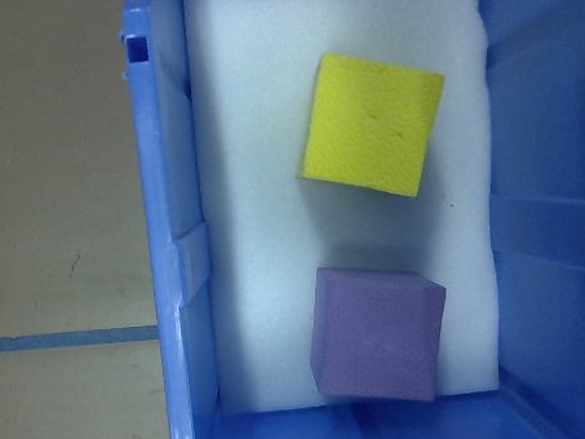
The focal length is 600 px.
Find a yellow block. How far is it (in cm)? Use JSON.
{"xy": [375, 107], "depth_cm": 29.0}
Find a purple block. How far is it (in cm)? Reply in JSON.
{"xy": [375, 346], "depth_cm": 30.7}
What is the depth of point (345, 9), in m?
0.34
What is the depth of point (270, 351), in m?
0.37
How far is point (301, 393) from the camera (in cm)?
37.0
